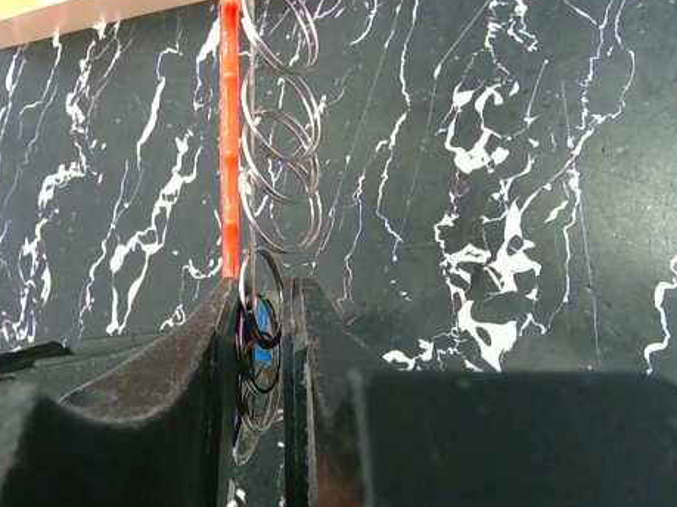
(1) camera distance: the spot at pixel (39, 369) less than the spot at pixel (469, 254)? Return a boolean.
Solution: true
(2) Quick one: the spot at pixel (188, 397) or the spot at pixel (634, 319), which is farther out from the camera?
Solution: the spot at pixel (634, 319)
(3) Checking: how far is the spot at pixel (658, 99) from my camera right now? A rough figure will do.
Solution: 24 cm
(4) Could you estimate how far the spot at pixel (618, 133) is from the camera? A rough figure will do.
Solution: 24 cm
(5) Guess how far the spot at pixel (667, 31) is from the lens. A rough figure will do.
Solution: 24 cm
